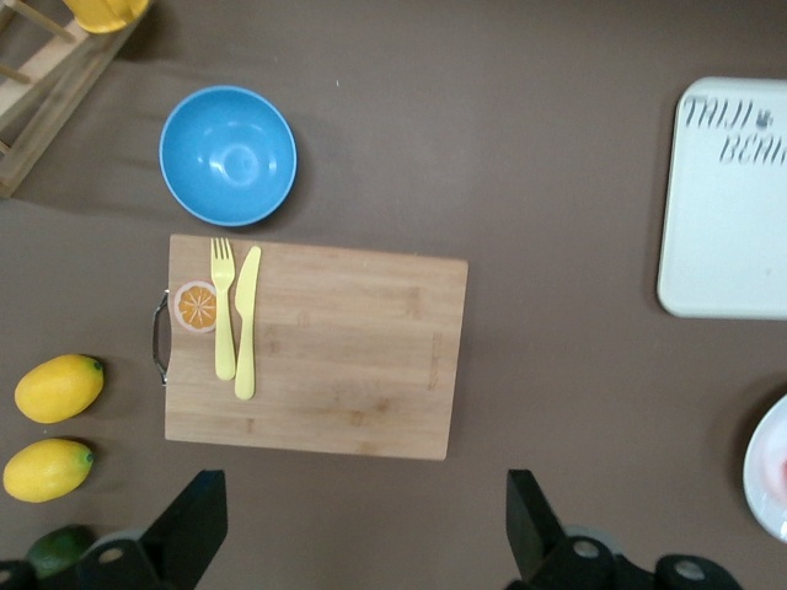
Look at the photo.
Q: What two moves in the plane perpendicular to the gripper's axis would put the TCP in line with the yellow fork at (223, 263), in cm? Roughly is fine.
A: left: 18 / up: 7
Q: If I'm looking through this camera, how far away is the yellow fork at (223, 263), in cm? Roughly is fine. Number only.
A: 52
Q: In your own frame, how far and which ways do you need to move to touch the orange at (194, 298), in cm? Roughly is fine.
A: left: 21 / up: 3 / forward: 36
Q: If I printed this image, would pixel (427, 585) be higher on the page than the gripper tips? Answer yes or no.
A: no
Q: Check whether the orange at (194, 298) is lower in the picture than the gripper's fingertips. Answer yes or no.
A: no
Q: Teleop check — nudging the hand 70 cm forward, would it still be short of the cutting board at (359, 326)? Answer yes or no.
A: no
